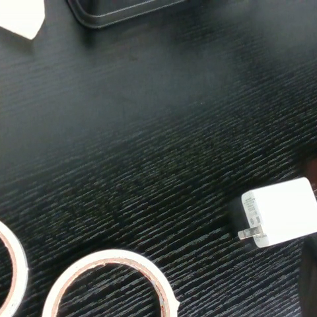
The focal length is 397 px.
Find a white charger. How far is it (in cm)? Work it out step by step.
Position in the image: (279, 213)
Edge pixels: (234, 226), (316, 201)
Size in the image = sqrt((316 - 234)^2 + (226 - 201)^2) = 86 px
Physical size ≈ 7.1 cm
Depth = focal length * physical size / size in the image = 397 * 7.1 / 86 = 32.8 cm
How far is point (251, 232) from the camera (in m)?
0.32
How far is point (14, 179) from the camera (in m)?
0.32
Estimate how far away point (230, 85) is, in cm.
38.6
